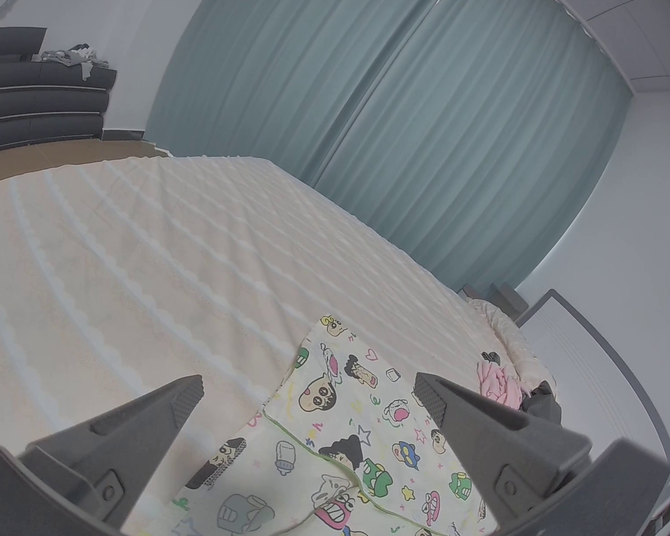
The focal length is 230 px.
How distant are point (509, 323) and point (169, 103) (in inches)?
112.57

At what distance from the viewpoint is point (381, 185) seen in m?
1.379

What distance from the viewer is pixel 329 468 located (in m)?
0.187

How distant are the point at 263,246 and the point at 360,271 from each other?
301mm

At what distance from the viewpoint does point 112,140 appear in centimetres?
111.2

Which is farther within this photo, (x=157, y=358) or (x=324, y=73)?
(x=324, y=73)

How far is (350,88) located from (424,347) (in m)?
1.429

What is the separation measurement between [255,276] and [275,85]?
4.832 ft

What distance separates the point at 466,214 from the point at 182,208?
1.551 meters

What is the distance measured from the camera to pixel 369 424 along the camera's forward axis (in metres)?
0.262

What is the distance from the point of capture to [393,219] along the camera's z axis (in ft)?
4.777

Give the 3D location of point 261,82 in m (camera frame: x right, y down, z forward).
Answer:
(-0.450, -1.229, 1.175)

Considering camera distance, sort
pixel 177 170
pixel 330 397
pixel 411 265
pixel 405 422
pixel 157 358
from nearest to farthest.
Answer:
pixel 157 358 → pixel 330 397 → pixel 405 422 → pixel 177 170 → pixel 411 265

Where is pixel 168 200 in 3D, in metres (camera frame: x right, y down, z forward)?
(-0.331, -0.138, 0.369)

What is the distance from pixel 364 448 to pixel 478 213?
156.0 cm

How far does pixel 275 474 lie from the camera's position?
0.513 ft

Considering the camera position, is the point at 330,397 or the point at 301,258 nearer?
the point at 330,397

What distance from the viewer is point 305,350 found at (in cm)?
30.2

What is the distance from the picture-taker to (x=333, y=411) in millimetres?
249

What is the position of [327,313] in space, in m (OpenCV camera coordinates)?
(-0.013, 0.081, 0.401)

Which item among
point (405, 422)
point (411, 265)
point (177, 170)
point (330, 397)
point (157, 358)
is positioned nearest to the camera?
point (157, 358)

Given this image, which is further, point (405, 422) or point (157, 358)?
point (405, 422)

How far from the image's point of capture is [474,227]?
1.397 meters
